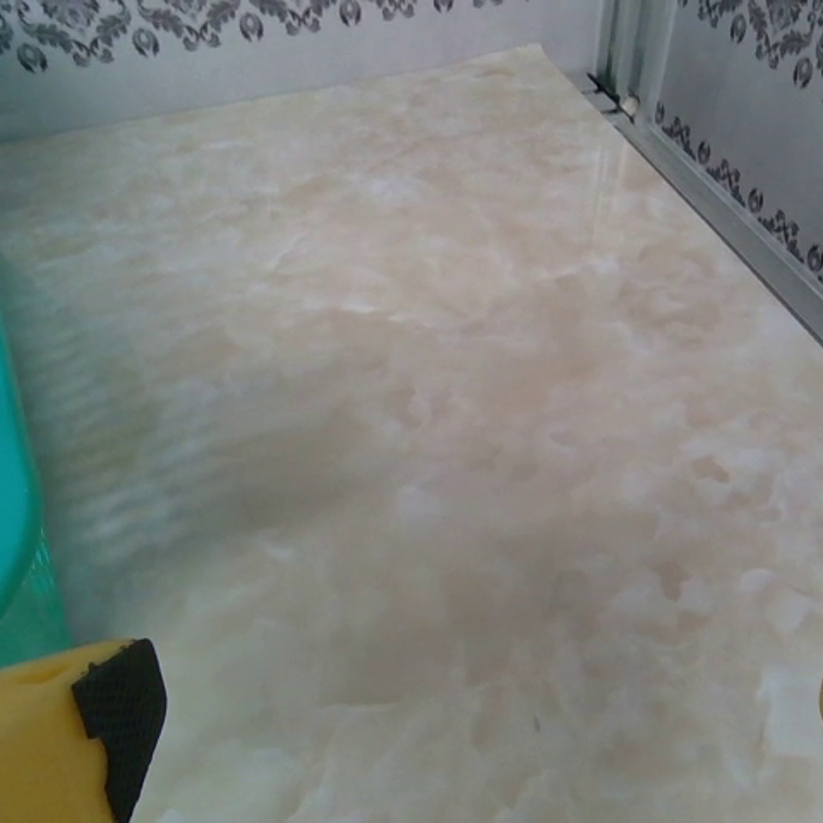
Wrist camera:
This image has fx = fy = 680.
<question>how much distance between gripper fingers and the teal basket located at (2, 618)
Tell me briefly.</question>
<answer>Around 0.082 meters, I'd say.</answer>
